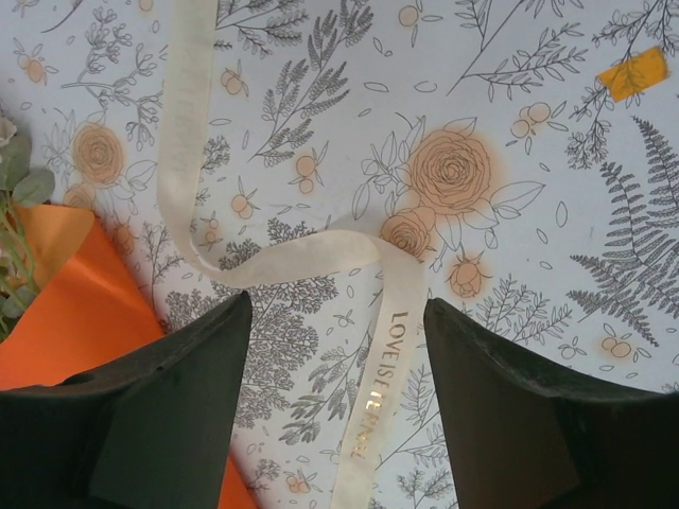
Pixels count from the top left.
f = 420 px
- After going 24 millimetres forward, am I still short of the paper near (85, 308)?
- Yep.
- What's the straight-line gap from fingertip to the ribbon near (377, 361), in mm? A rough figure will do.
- 111 millimetres.
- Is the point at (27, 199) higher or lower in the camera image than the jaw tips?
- Higher.
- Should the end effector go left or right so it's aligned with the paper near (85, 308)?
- Left.
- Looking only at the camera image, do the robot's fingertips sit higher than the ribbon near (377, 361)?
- Yep.
